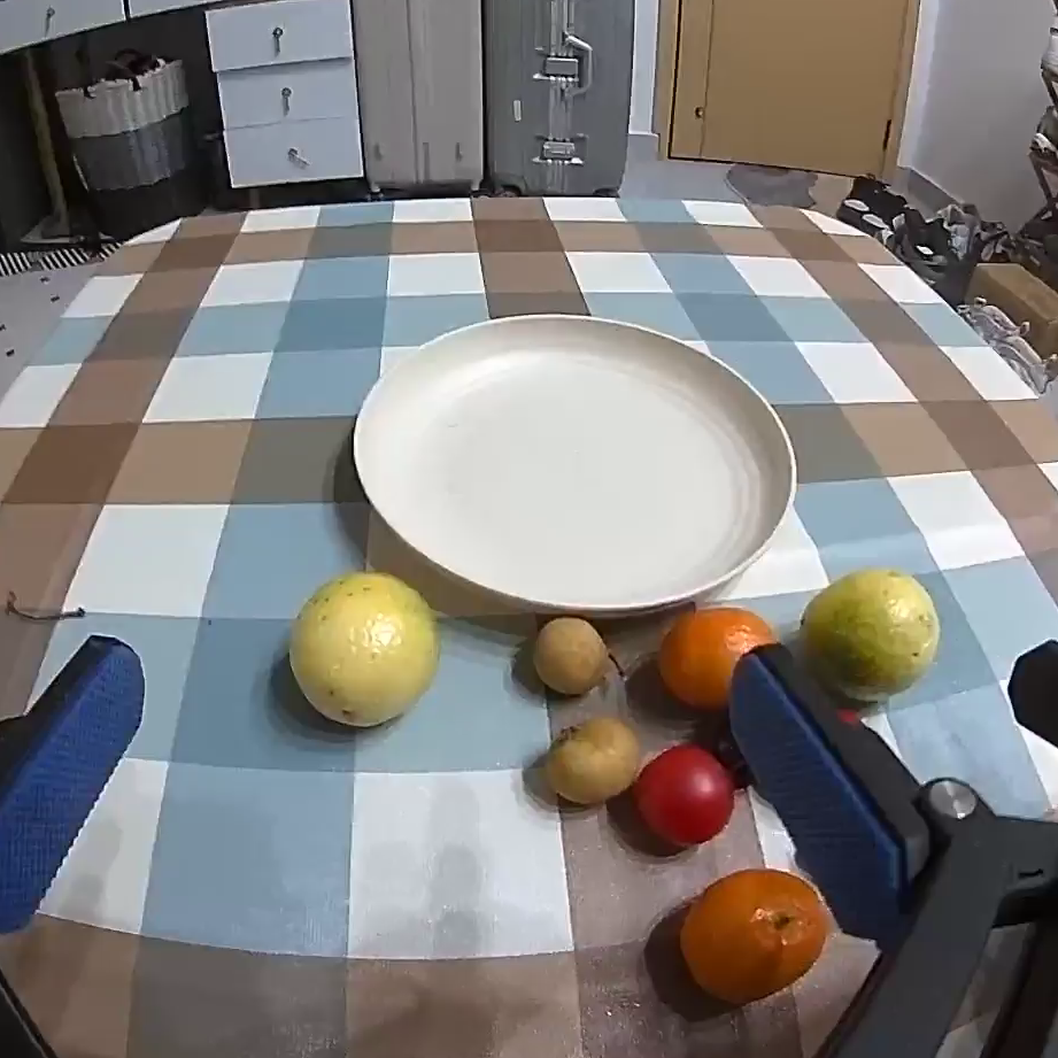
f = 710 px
### Would a 3 centimetres slot accommodate the yellow-green fruit at [362, 640] widthwise? (Y/N)
N

### Work out whether the cream plate or the yellow-green fruit at [362, 640] is the more distant one.
The cream plate

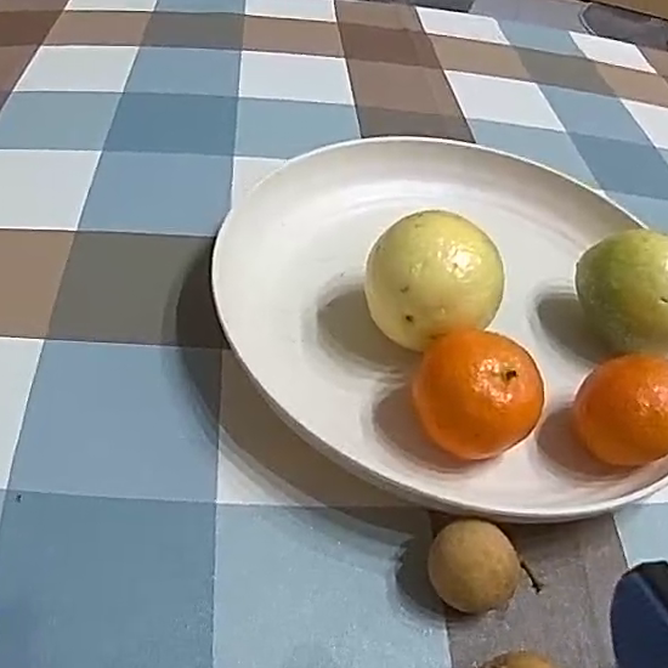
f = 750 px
### Would a 2 centimetres slot accommodate the orange at [479, 388] widthwise? (Y/N)
N

### Work out whether the orange at [479, 388] or the plate is the more distant one.
The plate

